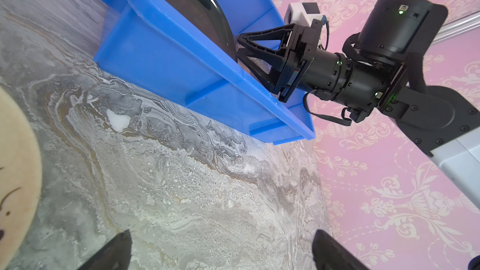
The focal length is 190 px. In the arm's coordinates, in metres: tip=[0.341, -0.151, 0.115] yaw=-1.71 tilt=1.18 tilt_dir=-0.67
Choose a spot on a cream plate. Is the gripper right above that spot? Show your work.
Cream plate: at (0, 158)
Where the gripper would land: (125, 236)
Gap right in the picture ≈ -0.085 m
Gap up in the picture ≈ 0.040 m
Picture right, in the arm's axes = (cos(yaw), sin(yaw)) = (cos(-1.71), sin(-1.71)) = (-0.139, -0.990)
Picture up, in the arm's axes = (-sin(yaw), cos(yaw)) = (0.990, -0.139)
Move = gap right × picture right + gap up × picture up = -0.085 × (-0.139, -0.990) + 0.040 × (0.990, -0.139) = (0.051, 0.079) m
Target = tip + move = (0.341, -0.151) + (0.051, 0.079) = (0.392, -0.072) m
Distance to move = √(0.051² + 0.079²) = 0.094 m
Lined up (within 0.02 m)? 0.094 ≥ 0.02, so no
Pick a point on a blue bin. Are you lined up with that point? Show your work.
Blue bin: at (156, 51)
Where the gripper would land: (125, 236)
Gap right in the picture ≈ -0.034 m, ignoring height (the point only appears right of the landing spot because of the viewpoint)
Gap up in the picture ≈ 0.125 m
Picture right, in the arm's axes = (cos(yaw), sin(yaw)) = (cos(-1.71), sin(-1.71)) = (-0.139, -0.990)
Picture up, in the arm's axes = (-sin(yaw), cos(yaw)) = (0.990, -0.139)
Move = gap right × picture right + gap up × picture up = -0.034 × (-0.139, -0.990) + 0.125 × (0.990, -0.139) = (0.128, 0.016) m
Target = tip + move = (0.341, -0.151) + (0.128, 0.016) = (0.469, -0.135) m
Distance to move = √(0.128² + 0.016²) = 0.129 m
Lined up (within 0.02 m)? 0.129 ≥ 0.02, so no
